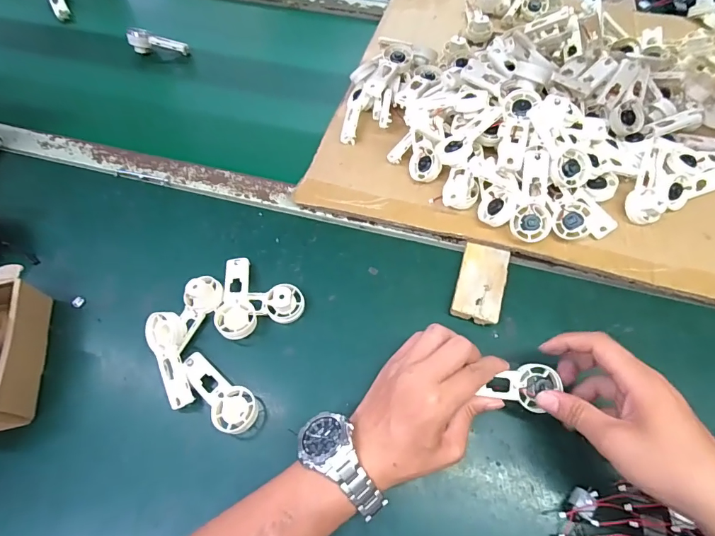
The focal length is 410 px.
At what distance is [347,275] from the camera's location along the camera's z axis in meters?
0.46

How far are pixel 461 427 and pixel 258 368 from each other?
0.20m

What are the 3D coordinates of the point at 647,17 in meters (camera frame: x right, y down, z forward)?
(0.480, -0.416, 0.676)

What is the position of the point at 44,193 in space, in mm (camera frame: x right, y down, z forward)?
(-398, -95, 519)

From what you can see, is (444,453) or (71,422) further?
(71,422)

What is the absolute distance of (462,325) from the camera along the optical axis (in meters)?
0.42

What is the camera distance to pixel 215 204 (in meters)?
0.50

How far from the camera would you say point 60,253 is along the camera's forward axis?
47.8cm

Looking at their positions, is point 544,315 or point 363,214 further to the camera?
point 363,214

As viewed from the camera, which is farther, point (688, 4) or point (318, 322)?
point (688, 4)

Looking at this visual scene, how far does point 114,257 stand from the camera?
1.569ft

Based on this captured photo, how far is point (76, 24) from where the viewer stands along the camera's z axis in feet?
2.43

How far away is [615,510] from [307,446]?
25.7 centimetres

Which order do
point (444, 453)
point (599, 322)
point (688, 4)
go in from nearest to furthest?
1. point (444, 453)
2. point (599, 322)
3. point (688, 4)

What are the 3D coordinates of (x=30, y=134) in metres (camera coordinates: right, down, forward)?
(-0.464, -0.190, 0.579)

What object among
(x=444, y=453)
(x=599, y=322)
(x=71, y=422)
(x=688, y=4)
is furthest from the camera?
(x=688, y=4)

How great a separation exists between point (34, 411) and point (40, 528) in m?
0.10

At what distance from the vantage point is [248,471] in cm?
37.3

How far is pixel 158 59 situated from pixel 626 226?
2.416 ft

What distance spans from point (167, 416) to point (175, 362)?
52mm

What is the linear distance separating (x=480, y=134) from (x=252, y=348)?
1.125 feet

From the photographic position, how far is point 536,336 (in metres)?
0.42

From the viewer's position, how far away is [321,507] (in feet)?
1.00
